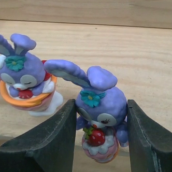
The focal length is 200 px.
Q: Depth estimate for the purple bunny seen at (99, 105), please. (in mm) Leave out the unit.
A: 127
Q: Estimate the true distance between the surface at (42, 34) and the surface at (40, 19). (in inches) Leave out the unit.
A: 1.2
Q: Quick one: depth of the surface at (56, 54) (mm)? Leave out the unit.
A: 276
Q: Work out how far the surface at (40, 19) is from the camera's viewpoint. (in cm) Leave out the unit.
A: 32.0
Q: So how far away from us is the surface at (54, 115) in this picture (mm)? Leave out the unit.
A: 114
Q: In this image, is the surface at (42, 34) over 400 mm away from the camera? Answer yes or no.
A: No
